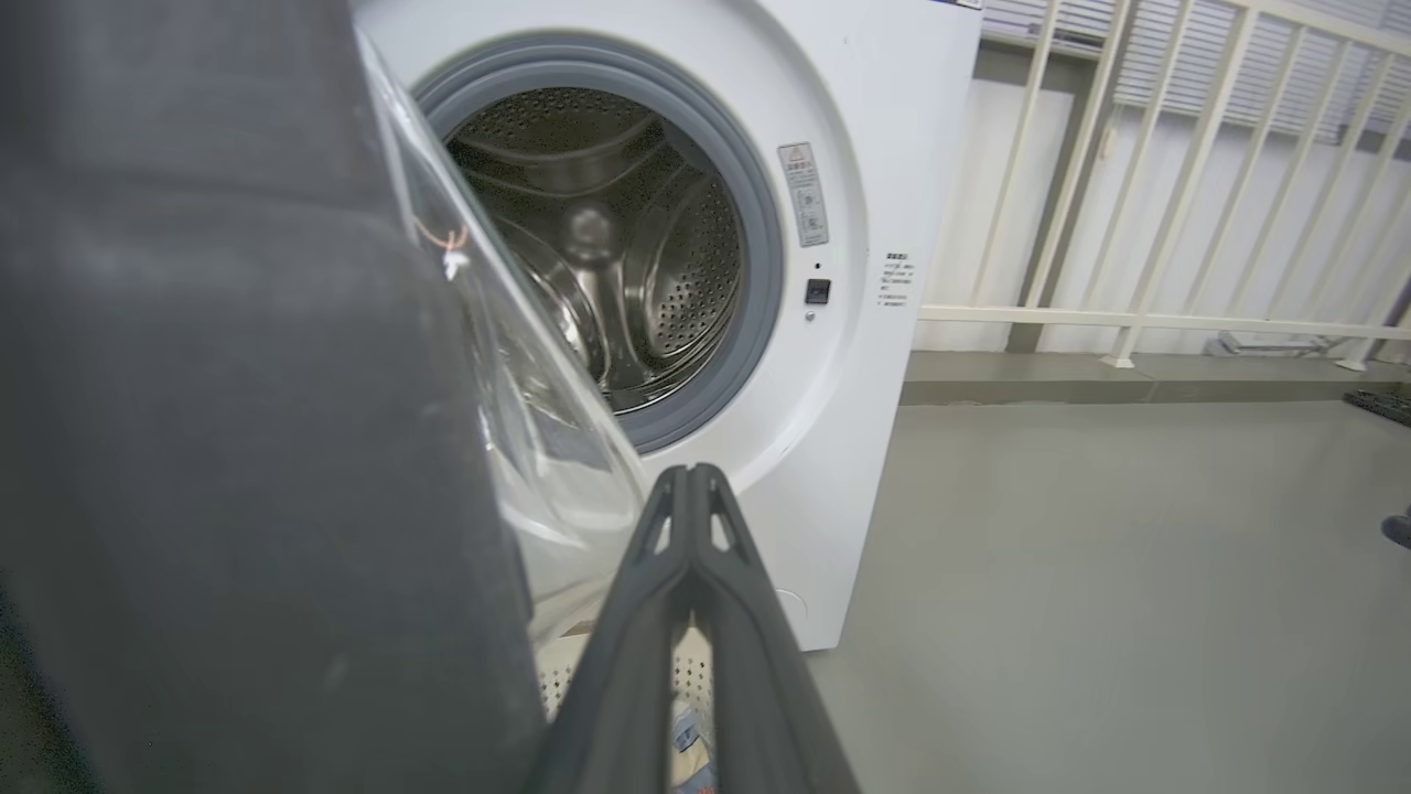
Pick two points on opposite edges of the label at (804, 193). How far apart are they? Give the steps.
Actual size: about 8.0 cm
Opposite edges: (793, 144), (817, 244)
Apparent size = sqrt((817 - 793)^2 + (244 - 144)^2) = 103 px
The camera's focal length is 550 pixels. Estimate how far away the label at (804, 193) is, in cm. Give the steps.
Distance = focal length * actual size / apparent size = 550 * 8.0 / 103 = 42.7 cm
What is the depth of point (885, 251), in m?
0.445
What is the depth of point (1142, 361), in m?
1.442
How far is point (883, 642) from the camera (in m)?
0.685
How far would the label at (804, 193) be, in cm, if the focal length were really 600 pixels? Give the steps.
Distance = focal length * actual size / apparent size = 600 * 8.0 / 103 = 46.6 cm
